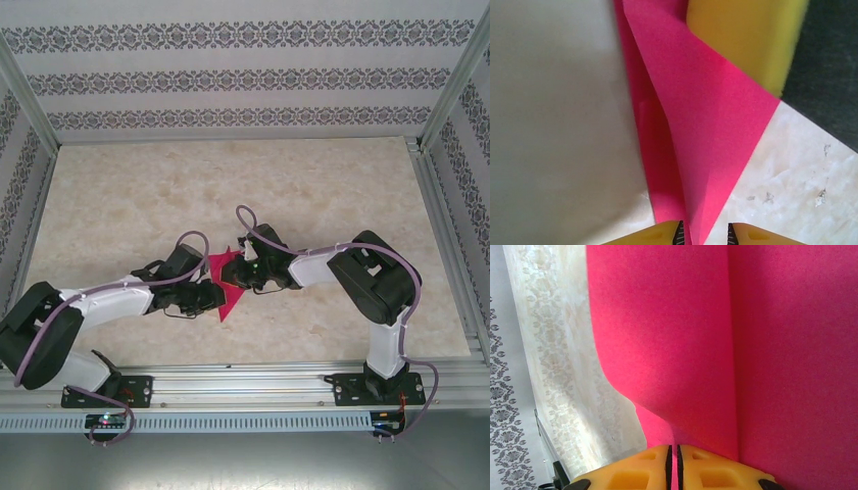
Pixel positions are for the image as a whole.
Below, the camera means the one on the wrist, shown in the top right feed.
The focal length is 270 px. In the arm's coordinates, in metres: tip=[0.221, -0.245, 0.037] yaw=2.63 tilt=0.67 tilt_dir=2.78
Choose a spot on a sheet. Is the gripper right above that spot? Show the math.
Sheet: at (695, 127)
Where the gripper would land: (672, 204)
Error right in the image ≈ 0.012 m
Error up in the image ≈ 0.031 m
Image right, in the arm's axes = (cos(yaw), sin(yaw)) = (cos(2.63), sin(2.63)) = (-0.872, 0.490)
Image up, in the arm's axes = (-sin(yaw), cos(yaw)) = (-0.490, -0.872)
Move = error right * image right + error up * image up = 0.012 * (-0.872, 0.490) + 0.031 * (-0.490, -0.872) = (-0.026, -0.021) m
Target = tip + move = (0.221, -0.245) + (-0.026, -0.021) = (0.195, -0.266) m
Length of the move = sqrt((-0.026)^2 + (-0.021)^2) = 0.033 m
Lined up (within 0.02 m)? 0.033 >= 0.02, so no
